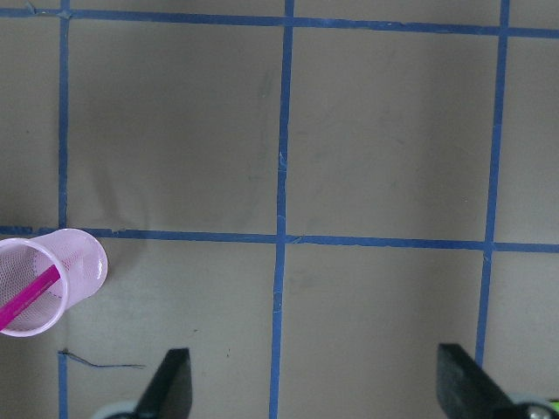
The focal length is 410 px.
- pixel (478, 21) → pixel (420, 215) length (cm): 22.3
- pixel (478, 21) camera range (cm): 44.7
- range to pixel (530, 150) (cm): 45.9
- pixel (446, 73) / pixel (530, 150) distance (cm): 13.0
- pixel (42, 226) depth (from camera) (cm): 46.1
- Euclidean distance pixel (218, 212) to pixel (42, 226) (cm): 20.1
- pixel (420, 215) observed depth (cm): 46.4
